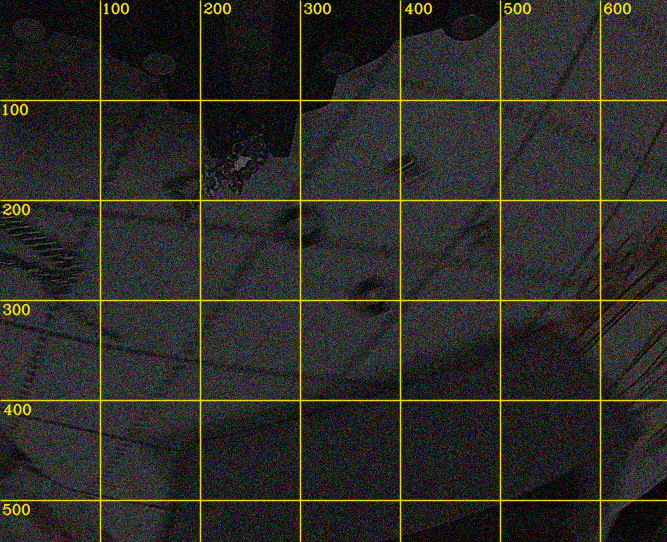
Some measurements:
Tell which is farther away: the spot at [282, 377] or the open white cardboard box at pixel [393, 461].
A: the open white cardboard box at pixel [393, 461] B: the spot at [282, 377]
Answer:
B
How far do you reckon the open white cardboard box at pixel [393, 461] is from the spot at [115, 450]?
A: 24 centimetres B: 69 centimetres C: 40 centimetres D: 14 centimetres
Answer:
D
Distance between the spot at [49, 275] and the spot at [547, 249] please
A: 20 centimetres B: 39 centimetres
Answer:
A
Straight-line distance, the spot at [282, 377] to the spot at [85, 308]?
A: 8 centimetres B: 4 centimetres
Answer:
A
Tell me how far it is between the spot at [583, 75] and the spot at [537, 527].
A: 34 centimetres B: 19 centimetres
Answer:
B
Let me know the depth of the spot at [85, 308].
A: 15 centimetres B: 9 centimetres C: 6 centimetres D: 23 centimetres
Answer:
A
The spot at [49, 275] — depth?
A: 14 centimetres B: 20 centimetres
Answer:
A
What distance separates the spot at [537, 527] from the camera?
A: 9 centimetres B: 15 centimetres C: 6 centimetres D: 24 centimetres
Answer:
B
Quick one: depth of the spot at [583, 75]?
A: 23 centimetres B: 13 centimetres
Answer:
B
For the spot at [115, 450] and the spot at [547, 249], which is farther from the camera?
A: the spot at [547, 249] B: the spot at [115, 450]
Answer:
B
